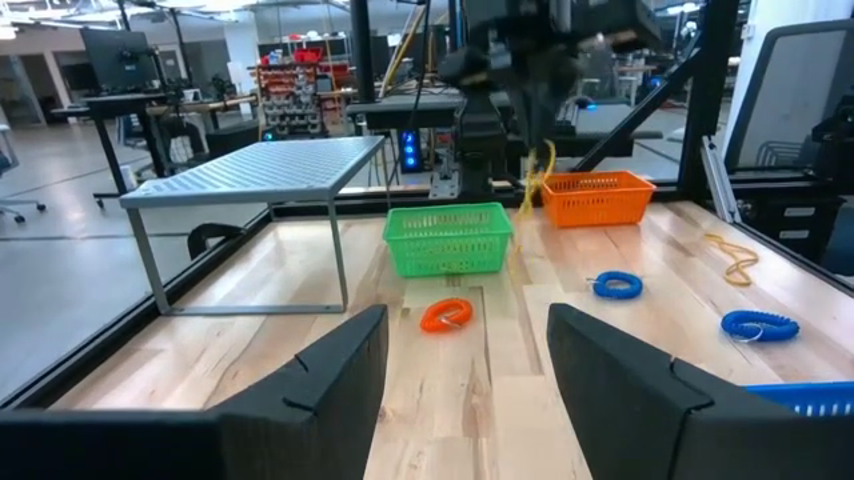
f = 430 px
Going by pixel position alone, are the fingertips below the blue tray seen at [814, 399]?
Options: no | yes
no
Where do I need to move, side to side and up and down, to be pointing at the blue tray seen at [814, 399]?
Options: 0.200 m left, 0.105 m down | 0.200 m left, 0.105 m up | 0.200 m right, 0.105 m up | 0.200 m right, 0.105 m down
0.200 m right, 0.105 m down
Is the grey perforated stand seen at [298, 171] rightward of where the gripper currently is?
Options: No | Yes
No
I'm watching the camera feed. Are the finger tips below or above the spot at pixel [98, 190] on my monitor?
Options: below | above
below
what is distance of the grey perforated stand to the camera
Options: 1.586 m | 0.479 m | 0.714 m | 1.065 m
0.479 m
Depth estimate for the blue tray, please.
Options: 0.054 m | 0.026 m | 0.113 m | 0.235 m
0.235 m
